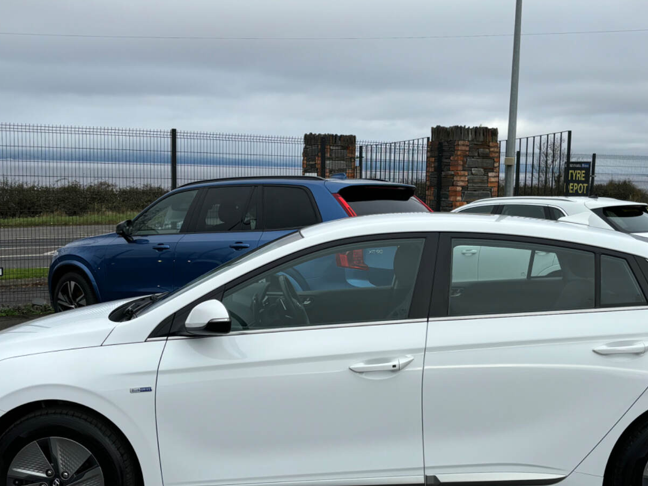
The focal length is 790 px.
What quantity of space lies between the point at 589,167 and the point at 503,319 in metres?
18.2

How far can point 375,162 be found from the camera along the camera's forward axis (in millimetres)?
16862

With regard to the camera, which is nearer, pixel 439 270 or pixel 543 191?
pixel 439 270

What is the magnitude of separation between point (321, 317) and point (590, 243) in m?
1.34

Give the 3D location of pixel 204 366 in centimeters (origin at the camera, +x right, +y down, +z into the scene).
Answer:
(-54, 56, 362)

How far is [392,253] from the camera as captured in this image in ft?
12.6

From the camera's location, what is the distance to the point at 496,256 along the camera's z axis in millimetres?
3754

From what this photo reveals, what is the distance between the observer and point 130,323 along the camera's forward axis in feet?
12.5

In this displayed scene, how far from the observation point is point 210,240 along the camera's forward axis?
8.24 metres

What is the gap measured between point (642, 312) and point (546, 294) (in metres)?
0.44

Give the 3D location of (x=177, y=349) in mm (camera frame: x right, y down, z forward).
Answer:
(-671, 490, 3673)

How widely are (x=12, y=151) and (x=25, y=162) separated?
0.74ft

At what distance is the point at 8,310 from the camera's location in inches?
440

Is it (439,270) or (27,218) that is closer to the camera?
(439,270)

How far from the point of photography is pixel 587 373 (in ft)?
11.5

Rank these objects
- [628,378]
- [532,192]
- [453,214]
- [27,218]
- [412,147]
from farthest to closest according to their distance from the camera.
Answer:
[532,192], [412,147], [27,218], [453,214], [628,378]

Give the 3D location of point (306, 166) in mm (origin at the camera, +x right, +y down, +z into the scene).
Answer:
(-335, -1505, 15698)

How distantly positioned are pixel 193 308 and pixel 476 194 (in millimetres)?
12534

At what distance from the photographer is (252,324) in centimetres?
374

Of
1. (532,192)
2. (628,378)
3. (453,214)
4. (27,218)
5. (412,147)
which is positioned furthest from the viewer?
(532,192)

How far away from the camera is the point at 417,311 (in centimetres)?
366

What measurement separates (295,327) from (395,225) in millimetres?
704

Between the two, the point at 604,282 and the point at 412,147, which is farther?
the point at 412,147
